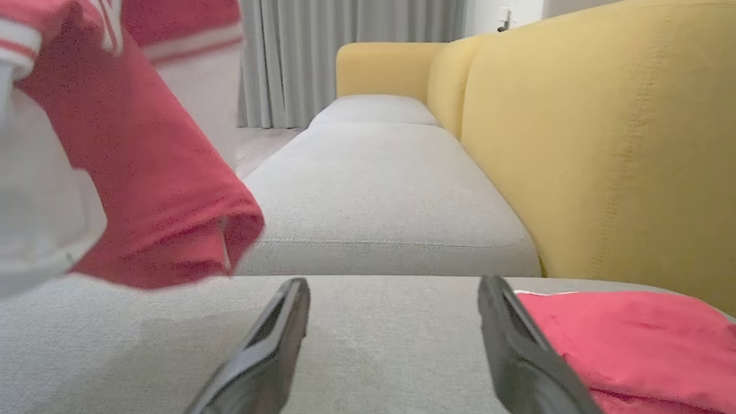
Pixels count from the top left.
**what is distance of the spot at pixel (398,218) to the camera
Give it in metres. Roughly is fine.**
Around 0.66 metres

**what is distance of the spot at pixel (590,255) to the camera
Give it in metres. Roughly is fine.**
Around 0.56 metres

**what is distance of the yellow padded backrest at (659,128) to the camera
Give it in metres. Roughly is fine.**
Around 0.48 metres

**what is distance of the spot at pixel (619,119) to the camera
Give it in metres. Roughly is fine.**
Around 0.51 metres

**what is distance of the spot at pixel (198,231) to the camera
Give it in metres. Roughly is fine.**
Around 0.23 metres

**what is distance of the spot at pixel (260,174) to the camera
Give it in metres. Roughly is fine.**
Around 0.89 metres

